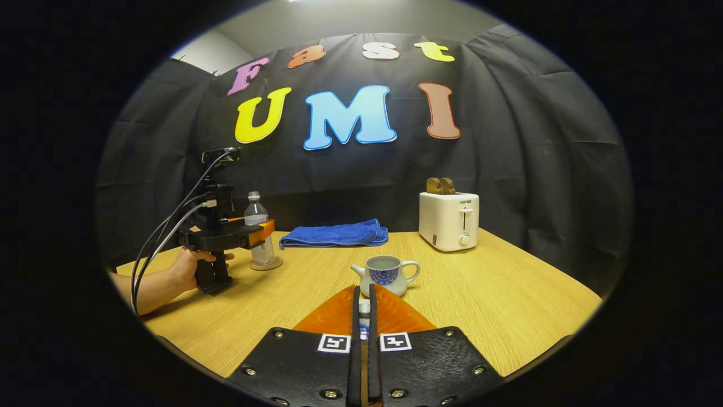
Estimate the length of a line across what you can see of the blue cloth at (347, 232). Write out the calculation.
True size ≈ 35.1 cm
Edge pixels: (285, 236), (387, 231)
Size in pixels = √((387 − 285)² + (236 − 231)²) = 102 px
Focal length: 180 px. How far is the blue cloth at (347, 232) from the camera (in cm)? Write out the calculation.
Depth = focal length × true size ÷ size in pixels = 180 × 35.1 ÷ 102 = 61.9 cm
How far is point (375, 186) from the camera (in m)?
0.655
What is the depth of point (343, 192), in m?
0.669
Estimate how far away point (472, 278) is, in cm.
28.4
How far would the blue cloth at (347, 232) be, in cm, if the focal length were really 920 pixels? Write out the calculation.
Depth = focal length × true size ÷ size in pixels = 920 × 35.1 ÷ 102 = 316.6 cm
